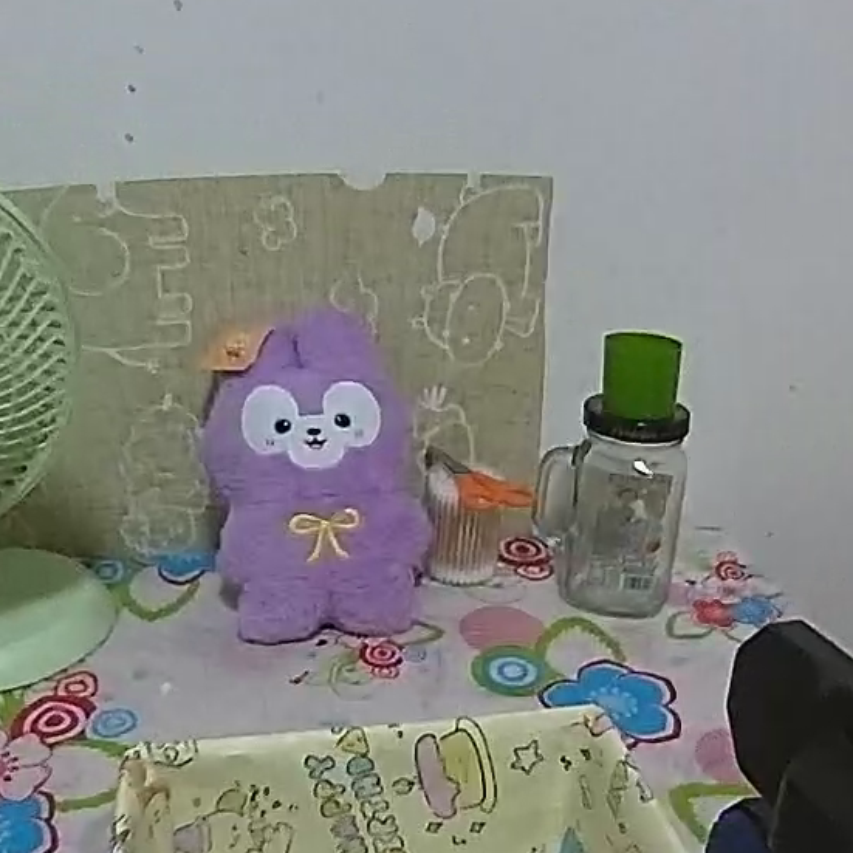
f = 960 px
**To slide the green lid toward the centre of the photo, which side of it should I push, right or left?**
right

**Suppose someone pokes the green lid so it slides left in the picture; does it go toward the centre or away from the centre of the frame?**
toward the centre

